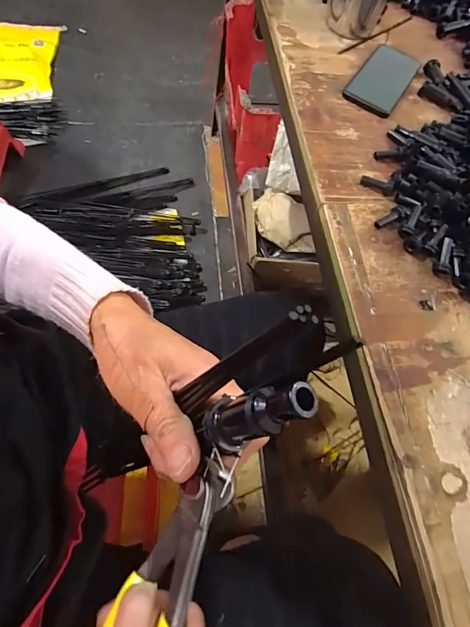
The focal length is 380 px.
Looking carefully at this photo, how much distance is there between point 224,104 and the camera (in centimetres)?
115.3

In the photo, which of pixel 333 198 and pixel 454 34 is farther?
pixel 454 34

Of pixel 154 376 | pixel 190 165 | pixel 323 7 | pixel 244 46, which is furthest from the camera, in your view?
pixel 190 165

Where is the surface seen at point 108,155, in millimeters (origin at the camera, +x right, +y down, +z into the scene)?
(-451, -567, 1258)

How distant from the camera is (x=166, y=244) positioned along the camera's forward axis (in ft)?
3.83

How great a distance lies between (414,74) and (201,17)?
1670 mm

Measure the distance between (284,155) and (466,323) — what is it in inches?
21.09

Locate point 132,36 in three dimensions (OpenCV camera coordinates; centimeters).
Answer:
(-47.0, -125.9, 149.1)

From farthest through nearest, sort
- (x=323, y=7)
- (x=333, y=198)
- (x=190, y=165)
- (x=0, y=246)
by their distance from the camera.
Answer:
(x=190, y=165) → (x=323, y=7) → (x=333, y=198) → (x=0, y=246)

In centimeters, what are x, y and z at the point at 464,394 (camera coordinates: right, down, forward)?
(20.9, 6.6, 37.4)

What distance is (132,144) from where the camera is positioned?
1284 mm

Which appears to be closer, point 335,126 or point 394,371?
point 394,371

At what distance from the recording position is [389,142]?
0.47 m

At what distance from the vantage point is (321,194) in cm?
42.7

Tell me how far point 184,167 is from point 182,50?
25.28 inches

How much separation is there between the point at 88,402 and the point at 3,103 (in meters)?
1.34

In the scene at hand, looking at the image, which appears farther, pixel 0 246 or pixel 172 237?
pixel 172 237

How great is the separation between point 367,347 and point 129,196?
41.51 inches

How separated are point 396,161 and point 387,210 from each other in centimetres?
8.0

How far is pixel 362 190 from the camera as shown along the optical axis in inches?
17.19

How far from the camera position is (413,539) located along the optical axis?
334 mm

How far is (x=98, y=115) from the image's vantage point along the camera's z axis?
1292 mm

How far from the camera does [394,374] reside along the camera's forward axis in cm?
36.9
